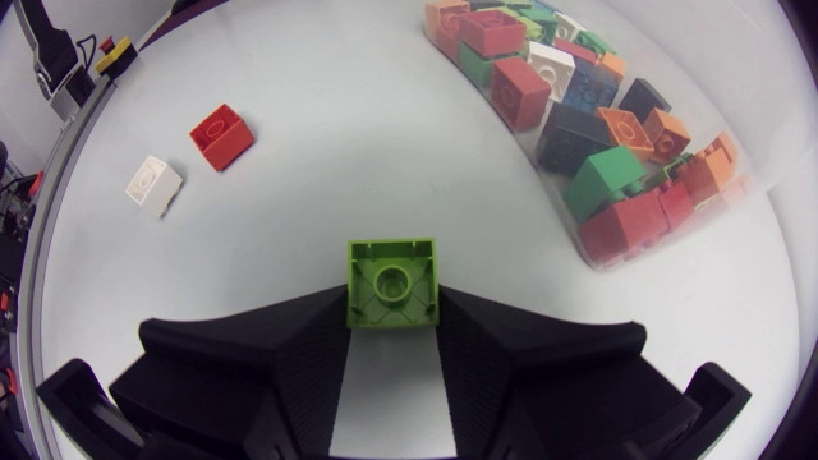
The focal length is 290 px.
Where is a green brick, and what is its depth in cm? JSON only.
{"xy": [390, 256], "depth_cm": 11.4}
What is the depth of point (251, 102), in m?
0.188
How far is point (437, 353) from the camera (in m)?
0.106
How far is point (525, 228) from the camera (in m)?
0.129
